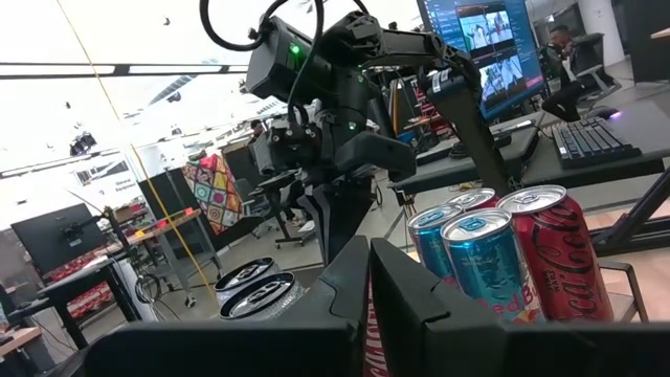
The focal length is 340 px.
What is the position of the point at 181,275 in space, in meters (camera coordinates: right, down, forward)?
(-1.805, 0.973, 3.897)

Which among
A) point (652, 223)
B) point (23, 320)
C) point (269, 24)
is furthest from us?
point (23, 320)

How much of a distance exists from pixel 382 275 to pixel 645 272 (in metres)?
0.640

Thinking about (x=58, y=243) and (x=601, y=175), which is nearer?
(x=601, y=175)

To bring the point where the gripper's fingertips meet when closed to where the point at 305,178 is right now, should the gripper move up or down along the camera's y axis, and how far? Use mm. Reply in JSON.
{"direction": "up", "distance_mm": 32}

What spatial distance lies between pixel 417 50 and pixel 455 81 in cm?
10.4

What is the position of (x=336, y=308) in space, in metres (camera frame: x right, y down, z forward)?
(0.000, 0.021, 0.062)

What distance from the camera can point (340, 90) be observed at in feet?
1.137

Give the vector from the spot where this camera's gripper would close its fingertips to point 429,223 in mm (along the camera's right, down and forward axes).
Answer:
(66, 7, 172)

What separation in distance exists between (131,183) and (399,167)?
4.911 meters

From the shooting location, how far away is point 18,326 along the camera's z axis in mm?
2255

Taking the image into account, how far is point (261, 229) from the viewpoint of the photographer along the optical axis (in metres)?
5.553

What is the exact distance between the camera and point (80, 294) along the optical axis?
8.583ft

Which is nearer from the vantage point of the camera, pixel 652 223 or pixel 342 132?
pixel 342 132

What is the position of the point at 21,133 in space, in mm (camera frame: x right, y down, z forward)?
(-3459, -635, 3669)

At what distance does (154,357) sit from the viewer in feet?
0.115

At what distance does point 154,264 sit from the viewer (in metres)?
3.915

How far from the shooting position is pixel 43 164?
3801mm

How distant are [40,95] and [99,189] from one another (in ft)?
3.849

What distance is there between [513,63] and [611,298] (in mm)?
1072

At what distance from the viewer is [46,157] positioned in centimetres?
381.7

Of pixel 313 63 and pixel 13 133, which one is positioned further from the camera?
pixel 13 133

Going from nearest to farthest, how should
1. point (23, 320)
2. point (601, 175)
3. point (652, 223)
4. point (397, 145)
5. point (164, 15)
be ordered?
point (397, 145), point (652, 223), point (601, 175), point (23, 320), point (164, 15)

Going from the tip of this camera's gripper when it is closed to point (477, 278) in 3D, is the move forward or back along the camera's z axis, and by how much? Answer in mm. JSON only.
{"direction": "forward", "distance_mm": 122}

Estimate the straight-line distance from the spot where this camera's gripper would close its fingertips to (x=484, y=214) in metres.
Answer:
0.177

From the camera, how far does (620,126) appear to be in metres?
1.004

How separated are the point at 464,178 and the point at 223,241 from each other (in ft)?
15.567
